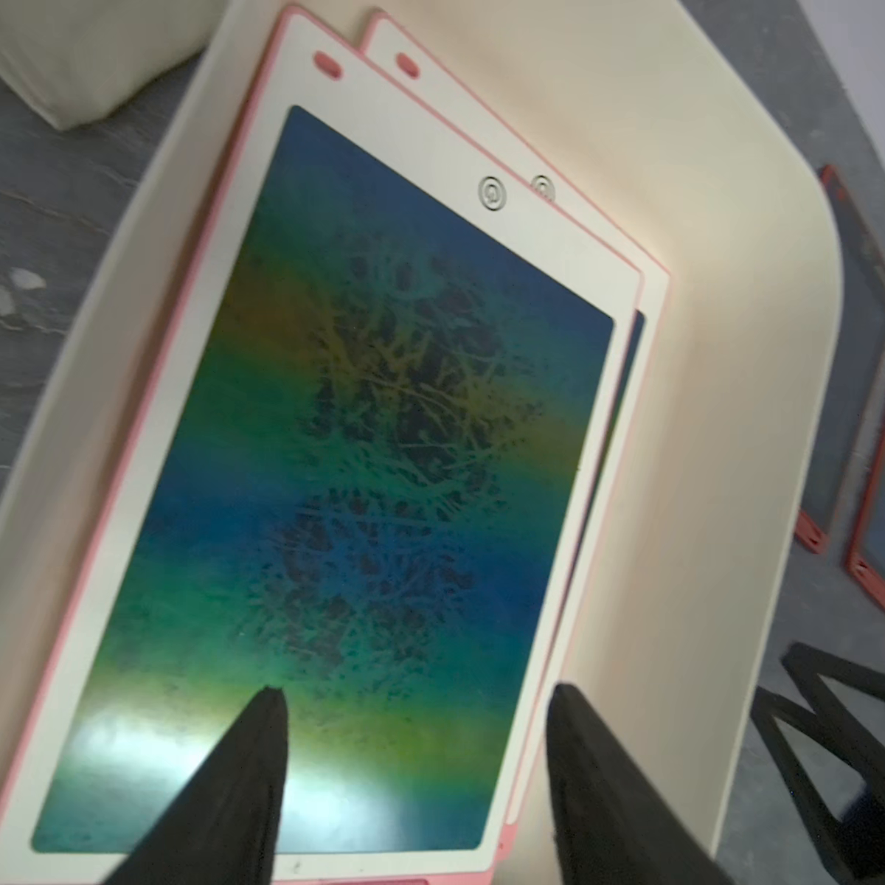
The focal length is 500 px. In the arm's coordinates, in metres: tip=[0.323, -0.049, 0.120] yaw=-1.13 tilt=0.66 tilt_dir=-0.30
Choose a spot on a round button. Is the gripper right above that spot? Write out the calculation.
Round button: pixel (492, 192)
Spot straight below the gripper: (287, 589)
Offset right in the image ≈ 0.085 m
Offset up in the image ≈ 0.145 m
Image right, in the arm's axes = (cos(yaw), sin(yaw)) = (cos(-1.13), sin(-1.13)) = (0.427, -0.904)
Image up, in the arm's axes = (-sin(yaw), cos(yaw)) = (0.904, 0.427)
Move = offset right × image right + offset up × image up = 0.085 × (0.427, -0.904) + 0.145 × (0.904, 0.427) = (0.167, -0.015) m
New position = tip + move = (0.323, -0.049) + (0.167, -0.015) = (0.490, -0.064) m
Length of the move = √(0.167² + (-0.015)²) = 0.168 m
Lined up (within 0.02 m)? 0.168 ≥ 0.02, so no
